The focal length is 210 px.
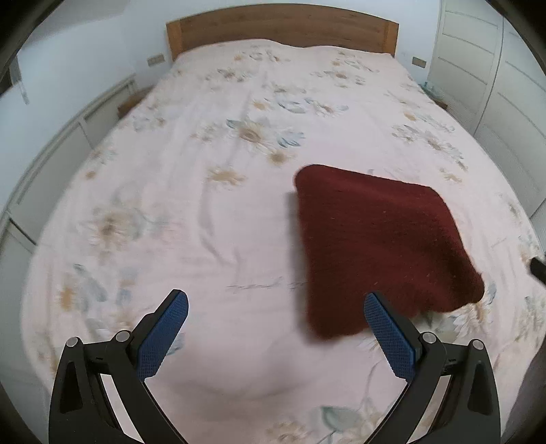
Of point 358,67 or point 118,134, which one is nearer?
point 118,134

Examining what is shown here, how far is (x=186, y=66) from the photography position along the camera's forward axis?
2.856ft

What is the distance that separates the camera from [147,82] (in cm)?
125.0

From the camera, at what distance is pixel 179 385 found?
0.195 m

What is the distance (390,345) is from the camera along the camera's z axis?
74 millimetres

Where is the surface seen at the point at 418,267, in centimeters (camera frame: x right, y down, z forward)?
(16.8, 4.3, 20.2)

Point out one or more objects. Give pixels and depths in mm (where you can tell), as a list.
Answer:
- folded dark red knit [379, 246]: 217 mm
- headboard [281, 32]
- bed [212, 212]: 338 mm

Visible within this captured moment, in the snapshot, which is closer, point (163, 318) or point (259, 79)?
point (163, 318)

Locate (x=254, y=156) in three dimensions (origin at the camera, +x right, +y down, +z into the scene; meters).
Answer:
(-0.044, -0.153, 0.415)

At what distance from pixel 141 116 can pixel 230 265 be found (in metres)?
0.756

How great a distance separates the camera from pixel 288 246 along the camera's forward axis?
30.4 cm

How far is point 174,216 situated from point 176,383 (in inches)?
10.48

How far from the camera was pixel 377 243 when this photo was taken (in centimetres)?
21.9

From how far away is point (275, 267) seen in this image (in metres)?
0.288

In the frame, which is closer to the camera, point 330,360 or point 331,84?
point 330,360

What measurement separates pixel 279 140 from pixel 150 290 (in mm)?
399

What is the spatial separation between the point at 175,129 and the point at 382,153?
0.563m

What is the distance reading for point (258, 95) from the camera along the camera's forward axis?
624 mm
